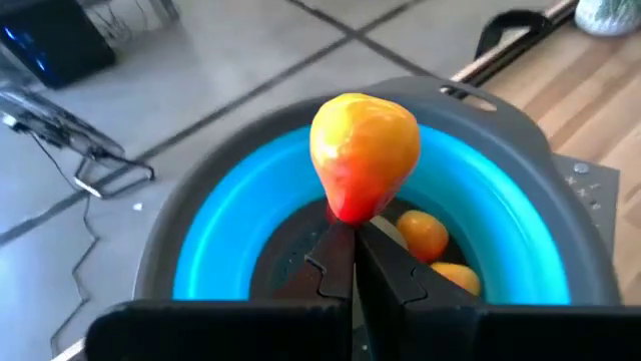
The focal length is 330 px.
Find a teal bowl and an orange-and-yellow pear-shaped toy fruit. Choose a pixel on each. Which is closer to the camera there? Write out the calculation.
Teal bowl: pixel (506, 246), depth ~ 16.9 cm
Orange-and-yellow pear-shaped toy fruit: pixel (365, 151), depth ~ 8.5 cm
Compare the depths: 8.5 < 16.9
Closer: orange-and-yellow pear-shaped toy fruit
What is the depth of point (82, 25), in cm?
203.3
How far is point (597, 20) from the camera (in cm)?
50.0
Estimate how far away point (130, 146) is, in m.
1.746
